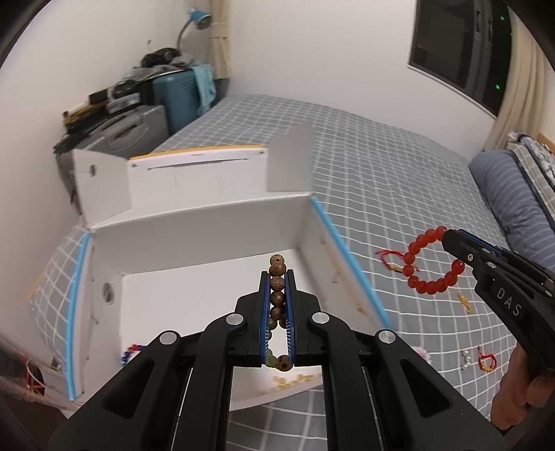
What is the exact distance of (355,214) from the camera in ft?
1.57

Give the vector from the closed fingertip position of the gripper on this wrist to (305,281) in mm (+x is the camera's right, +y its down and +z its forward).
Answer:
(49, 52, 207)

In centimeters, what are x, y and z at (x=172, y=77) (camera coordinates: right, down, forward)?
(-42.6, -61.7, 64.2)

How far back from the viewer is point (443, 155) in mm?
838

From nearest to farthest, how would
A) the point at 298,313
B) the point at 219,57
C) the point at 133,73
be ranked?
the point at 298,313, the point at 133,73, the point at 219,57

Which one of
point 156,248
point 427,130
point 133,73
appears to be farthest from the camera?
point 427,130

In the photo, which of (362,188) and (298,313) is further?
(362,188)

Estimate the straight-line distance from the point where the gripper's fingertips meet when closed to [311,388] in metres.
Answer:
0.20

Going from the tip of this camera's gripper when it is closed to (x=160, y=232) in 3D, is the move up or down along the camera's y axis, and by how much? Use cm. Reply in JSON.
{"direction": "up", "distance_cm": 2.8}

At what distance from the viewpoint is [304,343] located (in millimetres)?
65

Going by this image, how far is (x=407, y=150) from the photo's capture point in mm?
819

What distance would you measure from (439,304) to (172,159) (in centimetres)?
64.5

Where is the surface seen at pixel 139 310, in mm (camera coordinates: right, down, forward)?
(-210, 127, 262)

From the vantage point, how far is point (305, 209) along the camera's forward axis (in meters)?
0.32

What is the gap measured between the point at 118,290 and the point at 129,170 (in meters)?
0.28

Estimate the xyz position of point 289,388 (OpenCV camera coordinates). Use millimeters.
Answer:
(17, 207, 218)

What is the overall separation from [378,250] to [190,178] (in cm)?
43.8

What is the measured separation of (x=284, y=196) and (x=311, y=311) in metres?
0.22

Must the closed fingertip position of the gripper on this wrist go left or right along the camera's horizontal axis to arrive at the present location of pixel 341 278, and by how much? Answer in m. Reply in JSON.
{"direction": "right", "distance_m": 0.082}

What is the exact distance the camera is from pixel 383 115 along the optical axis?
94.9cm

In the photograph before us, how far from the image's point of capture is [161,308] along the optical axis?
0.892 feet

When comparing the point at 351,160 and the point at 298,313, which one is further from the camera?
the point at 351,160

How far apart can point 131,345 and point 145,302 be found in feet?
0.25

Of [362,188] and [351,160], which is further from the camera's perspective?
[351,160]

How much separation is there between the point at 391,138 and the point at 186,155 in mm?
921

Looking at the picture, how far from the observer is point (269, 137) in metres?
0.76

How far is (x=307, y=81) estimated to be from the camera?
0.94m
